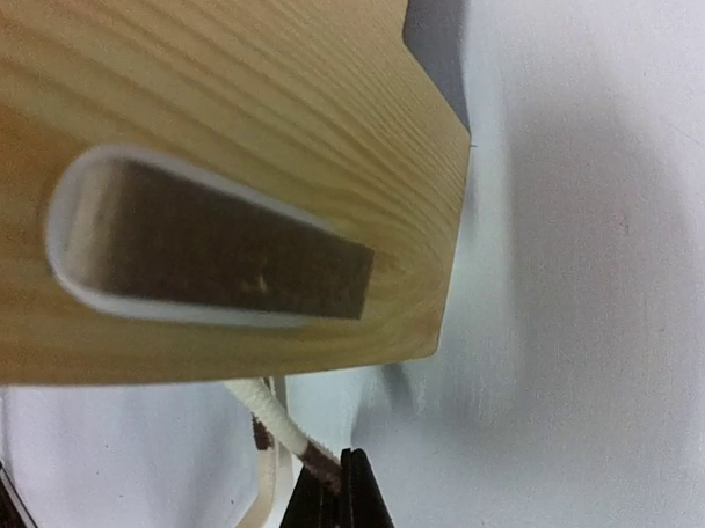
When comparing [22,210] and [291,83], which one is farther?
[291,83]

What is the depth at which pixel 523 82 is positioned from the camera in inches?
3.96

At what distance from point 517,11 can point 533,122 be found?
1.69 inches

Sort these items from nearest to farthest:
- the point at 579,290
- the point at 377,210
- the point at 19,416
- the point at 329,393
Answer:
1. the point at 377,210
2. the point at 579,290
3. the point at 329,393
4. the point at 19,416

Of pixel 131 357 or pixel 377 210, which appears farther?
pixel 377 210

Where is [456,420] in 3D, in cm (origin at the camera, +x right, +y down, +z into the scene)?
(2.8, 4.2, 9.8)

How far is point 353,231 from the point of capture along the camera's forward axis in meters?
0.06

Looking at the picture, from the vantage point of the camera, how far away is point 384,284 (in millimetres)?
73

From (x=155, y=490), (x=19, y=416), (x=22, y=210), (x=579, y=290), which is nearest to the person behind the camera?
(x=22, y=210)

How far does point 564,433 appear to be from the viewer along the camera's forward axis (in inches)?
3.25

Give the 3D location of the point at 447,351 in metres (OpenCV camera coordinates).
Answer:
(0.025, 0.023, 0.103)

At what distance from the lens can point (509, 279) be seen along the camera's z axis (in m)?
0.10

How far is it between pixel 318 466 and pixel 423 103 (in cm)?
7.9

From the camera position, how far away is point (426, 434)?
10.1 centimetres

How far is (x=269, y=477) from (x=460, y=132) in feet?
0.42

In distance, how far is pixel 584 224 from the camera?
0.09 metres

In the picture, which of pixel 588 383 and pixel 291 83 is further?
pixel 588 383

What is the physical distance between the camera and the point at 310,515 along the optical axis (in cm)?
6.5

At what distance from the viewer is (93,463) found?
204 mm

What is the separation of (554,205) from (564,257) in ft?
0.04

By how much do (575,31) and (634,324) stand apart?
8.5cm

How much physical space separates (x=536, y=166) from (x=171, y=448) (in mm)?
184

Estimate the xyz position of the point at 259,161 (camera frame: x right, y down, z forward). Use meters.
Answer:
(-0.010, -0.012, 0.043)
